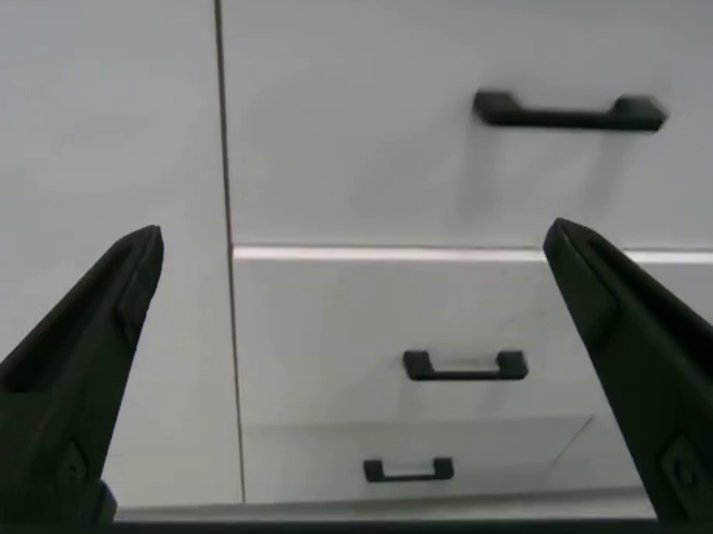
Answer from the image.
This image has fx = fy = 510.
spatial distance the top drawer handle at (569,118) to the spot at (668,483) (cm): 24.9
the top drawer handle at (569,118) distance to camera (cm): 29.4
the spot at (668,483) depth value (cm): 8.6
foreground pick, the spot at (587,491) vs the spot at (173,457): spot at (173,457)
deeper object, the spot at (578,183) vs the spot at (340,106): spot at (578,183)
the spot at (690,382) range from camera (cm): 8.0
